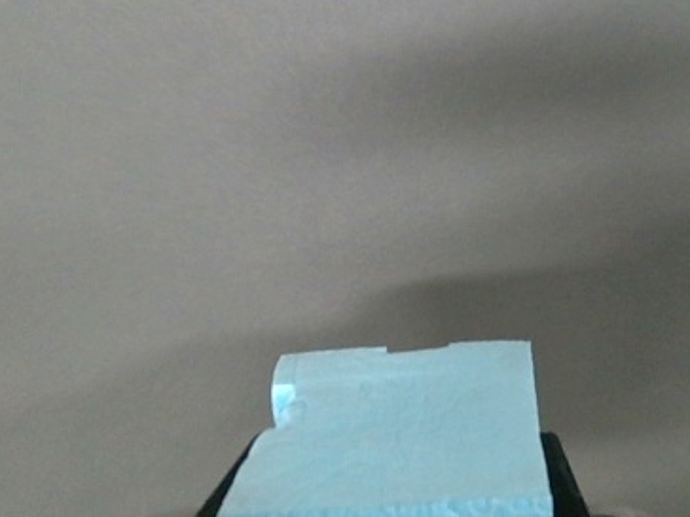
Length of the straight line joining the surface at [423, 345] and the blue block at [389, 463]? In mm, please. 109
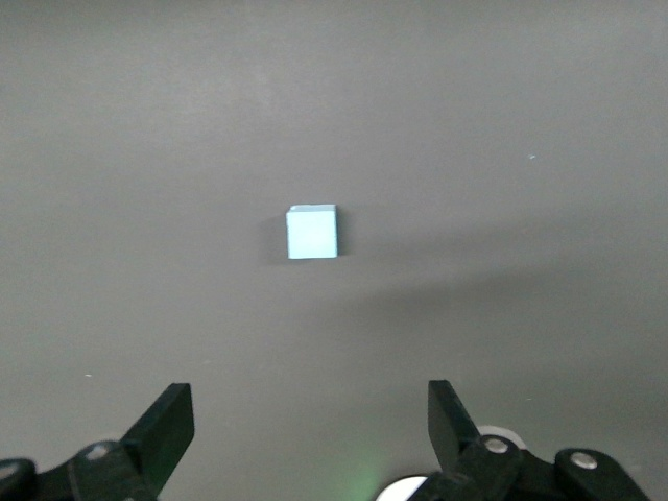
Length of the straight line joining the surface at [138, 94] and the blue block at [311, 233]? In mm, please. 289
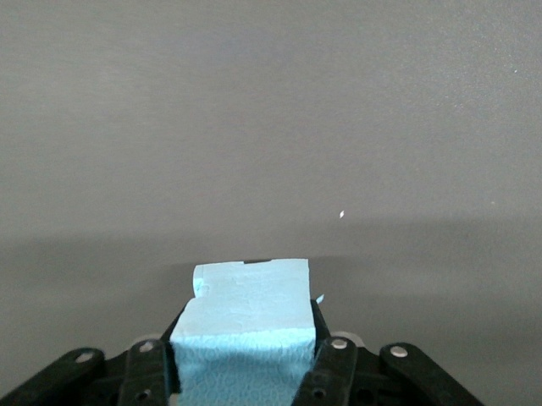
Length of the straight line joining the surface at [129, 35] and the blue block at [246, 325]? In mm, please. 182
